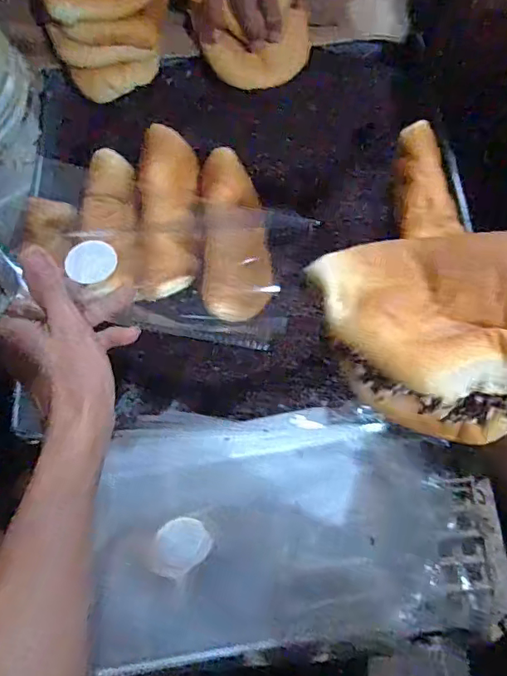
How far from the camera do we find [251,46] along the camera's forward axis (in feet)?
1.887

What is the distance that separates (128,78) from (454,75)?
371mm

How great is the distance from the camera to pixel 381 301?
0.833 ft

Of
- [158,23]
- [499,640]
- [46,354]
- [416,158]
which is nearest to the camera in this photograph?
[46,354]

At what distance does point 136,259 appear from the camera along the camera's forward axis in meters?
0.485

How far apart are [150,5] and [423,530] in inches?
23.22

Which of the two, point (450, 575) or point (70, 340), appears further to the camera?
point (450, 575)

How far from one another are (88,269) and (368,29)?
0.491 m

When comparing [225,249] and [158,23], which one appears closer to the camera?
[225,249]

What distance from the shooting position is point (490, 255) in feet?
0.813

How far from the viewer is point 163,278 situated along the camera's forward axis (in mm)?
468

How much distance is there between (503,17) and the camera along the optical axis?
56.3 centimetres

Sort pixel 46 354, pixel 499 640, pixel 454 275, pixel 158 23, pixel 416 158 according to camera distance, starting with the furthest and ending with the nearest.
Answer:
pixel 158 23 → pixel 416 158 → pixel 499 640 → pixel 46 354 → pixel 454 275

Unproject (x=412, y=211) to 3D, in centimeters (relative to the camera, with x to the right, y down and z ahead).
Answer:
(14.9, -11.9, 50.1)

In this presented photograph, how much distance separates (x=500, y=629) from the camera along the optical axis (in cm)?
45.3

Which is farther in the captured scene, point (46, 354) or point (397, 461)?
point (397, 461)

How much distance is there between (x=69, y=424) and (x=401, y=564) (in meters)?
0.306

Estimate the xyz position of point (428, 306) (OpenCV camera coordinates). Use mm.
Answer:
(81, -15, 247)

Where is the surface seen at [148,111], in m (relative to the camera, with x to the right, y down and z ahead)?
(-0.125, -0.268, 0.627)

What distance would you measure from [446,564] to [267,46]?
548 mm

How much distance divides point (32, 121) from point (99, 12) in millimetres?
132

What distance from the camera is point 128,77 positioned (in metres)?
0.590

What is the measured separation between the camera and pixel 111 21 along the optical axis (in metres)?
0.549
